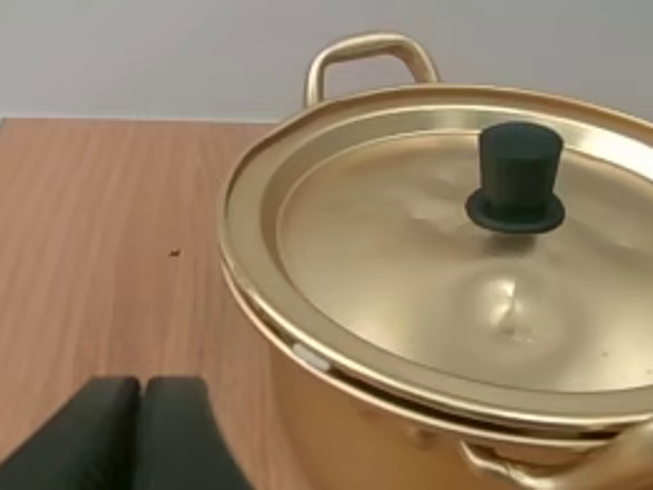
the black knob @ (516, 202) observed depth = 275 millimeters.
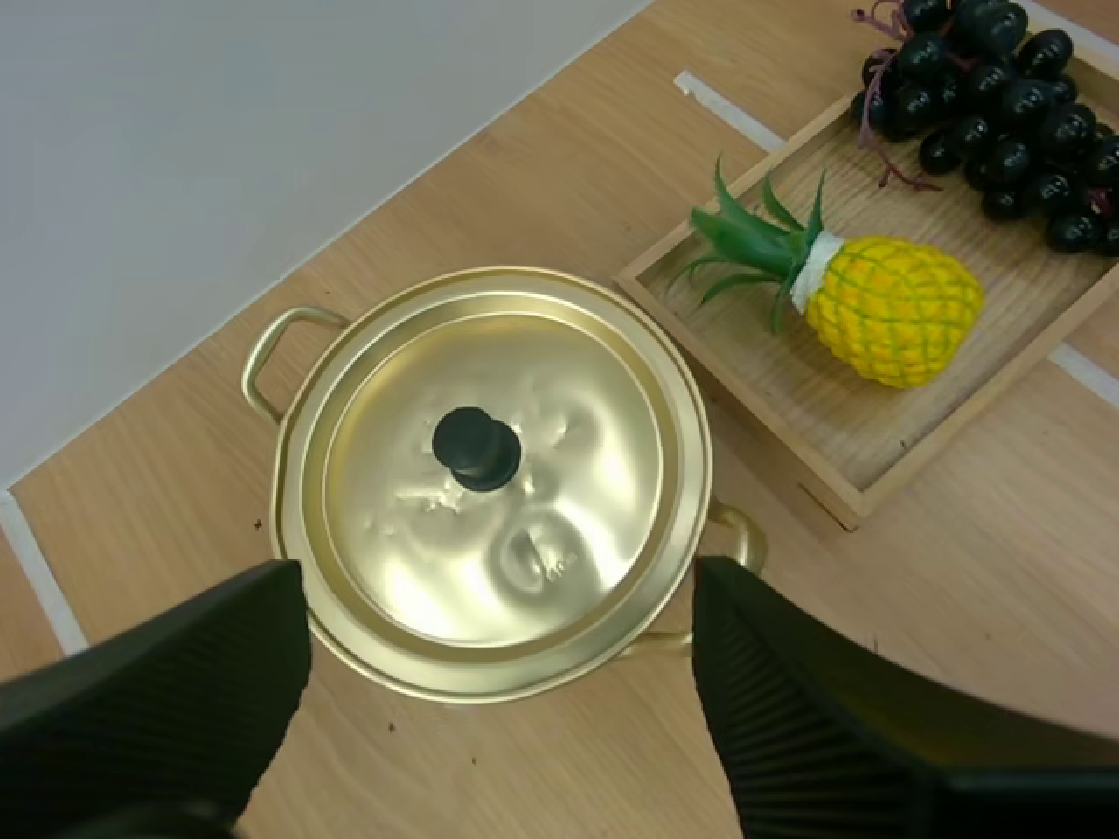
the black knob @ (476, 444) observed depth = 232 millimeters.
